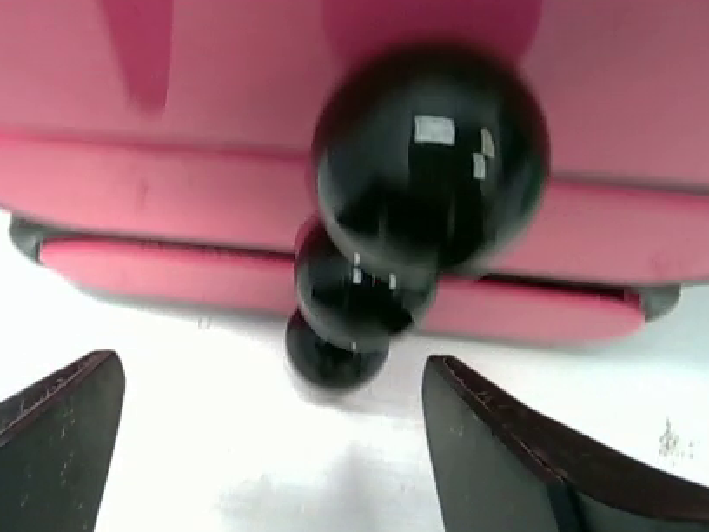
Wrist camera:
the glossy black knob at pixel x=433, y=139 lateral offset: Right by 21mm.
